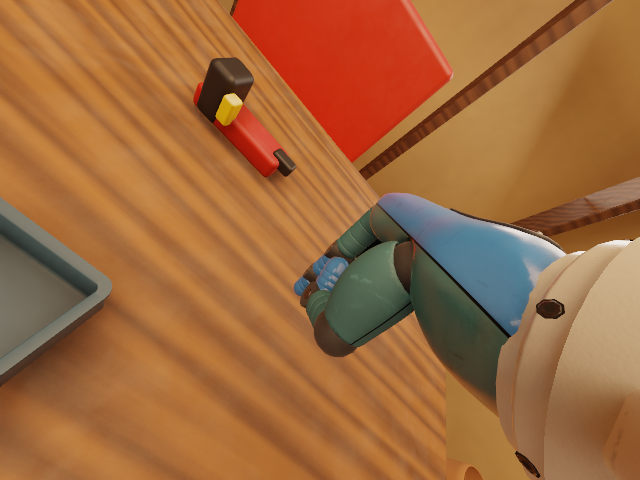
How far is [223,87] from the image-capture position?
0.29 m

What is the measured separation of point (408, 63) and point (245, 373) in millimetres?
1058

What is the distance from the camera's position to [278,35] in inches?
36.44

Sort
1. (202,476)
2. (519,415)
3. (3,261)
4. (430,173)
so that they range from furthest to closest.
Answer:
(430,173) > (202,476) > (3,261) > (519,415)

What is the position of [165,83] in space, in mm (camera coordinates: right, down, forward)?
(-215, -218, 315)

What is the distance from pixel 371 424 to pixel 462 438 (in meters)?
1.52

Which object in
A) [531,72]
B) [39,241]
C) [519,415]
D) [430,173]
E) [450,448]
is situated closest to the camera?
[519,415]

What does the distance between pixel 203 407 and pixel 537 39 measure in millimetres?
1520

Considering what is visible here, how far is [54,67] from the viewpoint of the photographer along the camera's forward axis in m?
0.23

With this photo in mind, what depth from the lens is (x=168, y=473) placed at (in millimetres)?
176

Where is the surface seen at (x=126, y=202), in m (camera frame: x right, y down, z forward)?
(-0.196, -0.038, 0.229)

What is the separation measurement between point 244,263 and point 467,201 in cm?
225.8

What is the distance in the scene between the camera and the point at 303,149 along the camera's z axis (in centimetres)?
46.9

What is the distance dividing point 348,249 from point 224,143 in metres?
0.30

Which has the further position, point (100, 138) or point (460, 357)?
point (100, 138)

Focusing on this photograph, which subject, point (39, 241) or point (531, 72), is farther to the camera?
point (531, 72)

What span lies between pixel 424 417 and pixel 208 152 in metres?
0.55

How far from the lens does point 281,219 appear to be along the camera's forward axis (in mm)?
354

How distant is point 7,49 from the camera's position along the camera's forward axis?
0.707ft

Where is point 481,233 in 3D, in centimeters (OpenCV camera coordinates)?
(4.6, -0.2, 6.4)

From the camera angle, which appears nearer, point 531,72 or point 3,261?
point 3,261

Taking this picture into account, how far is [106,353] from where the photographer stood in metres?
0.18

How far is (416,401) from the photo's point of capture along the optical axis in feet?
1.28
